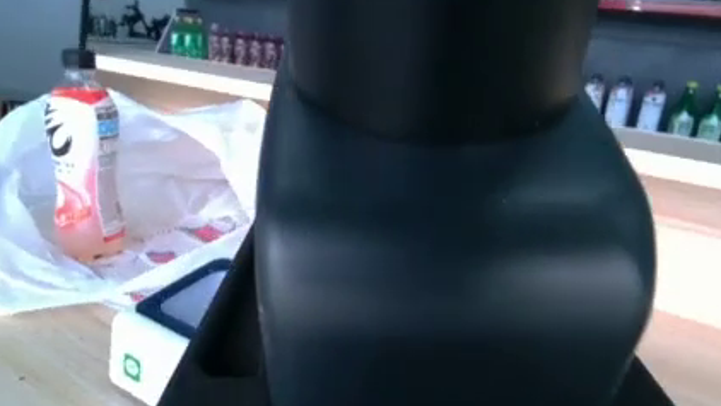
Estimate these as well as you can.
Find the distance between point column 381, row 173 and the camera. Tell me briefly. I'd say 0.060 meters.
How far does the camera sit from point column 40, row 266? Tell me briefly. Approximately 0.526 meters.
Pick the farther one: point column 400, row 106 or point column 110, row 62. Tell me briefly. Point column 110, row 62.
Point column 400, row 106 is how far from point column 5, row 309? Tell me briefly. My estimate is 0.500 meters.
Which of point column 77, row 215 and point column 5, row 309 is at the greater distance from the camera? Tell me briefly. It would be point column 77, row 215.
Estimate the distance from the camera to point column 108, row 125. Tell me briefly. I'd estimate 0.563 meters.
how far is point column 40, row 266 from point column 108, row 125 in real life
Tell me briefly. That's roughly 0.153 meters.
